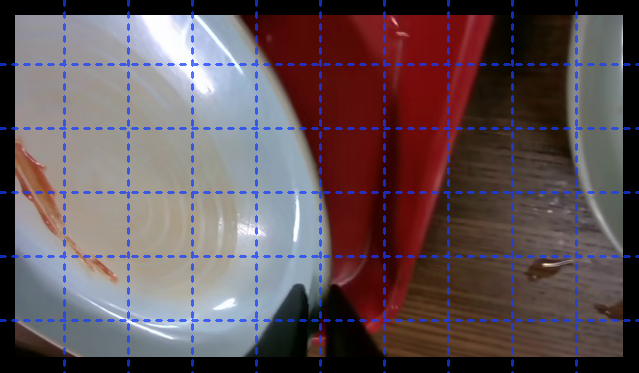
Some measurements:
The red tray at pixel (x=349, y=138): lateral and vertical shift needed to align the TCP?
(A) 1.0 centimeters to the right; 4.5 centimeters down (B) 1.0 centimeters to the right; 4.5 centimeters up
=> B
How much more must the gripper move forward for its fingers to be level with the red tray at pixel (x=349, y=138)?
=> 1.7 centimeters
